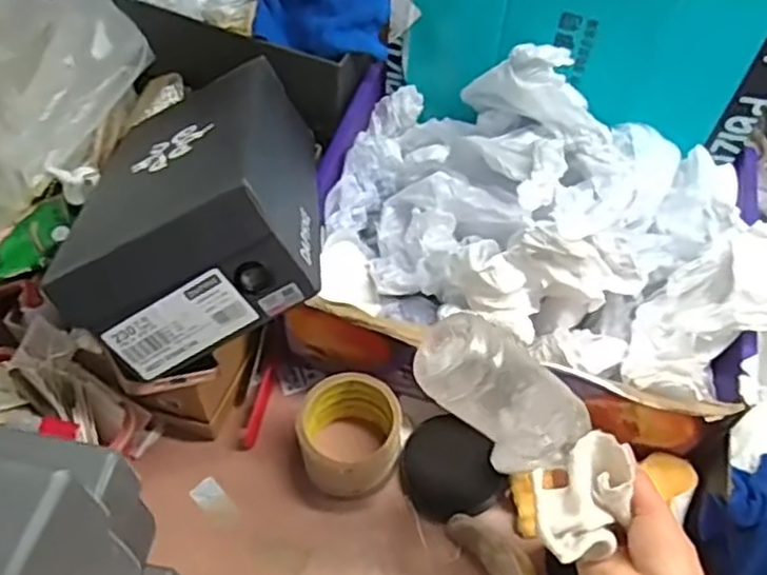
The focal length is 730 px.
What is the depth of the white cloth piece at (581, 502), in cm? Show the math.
Edges: (591, 431), (591, 561)
Physical size ≈ 8.3 cm
Size in the image = 561 − 431 = 130 px
Distance = focal length × physical size / size in the image = 730 × 8.3 / 130 = 46.6 cm
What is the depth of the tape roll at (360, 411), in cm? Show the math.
Edges: (349, 372), (349, 498)
Physical size ≈ 11.3 cm
Size in the image = 498 − 372 = 126 px
Distance = focal length × physical size / size in the image = 730 × 11.3 / 126 = 65.5 cm
